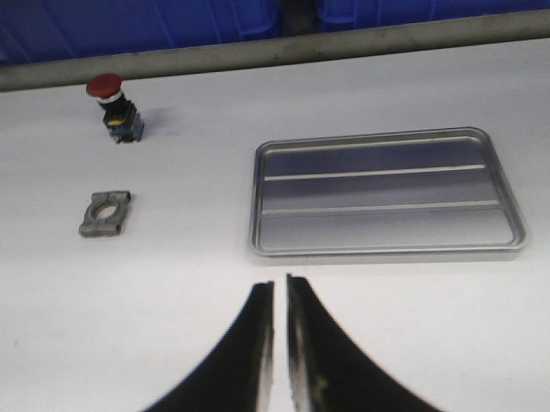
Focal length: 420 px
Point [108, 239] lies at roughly 41.4 cm from the camera.
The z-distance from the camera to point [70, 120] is 54.5 cm.
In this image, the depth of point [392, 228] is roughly 37.8 cm.
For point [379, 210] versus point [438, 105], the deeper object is point [438, 105].
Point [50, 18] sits 52.9 cm from the camera.
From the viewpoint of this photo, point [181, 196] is 43.7 cm away.
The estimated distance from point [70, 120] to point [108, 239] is 21.4 cm.
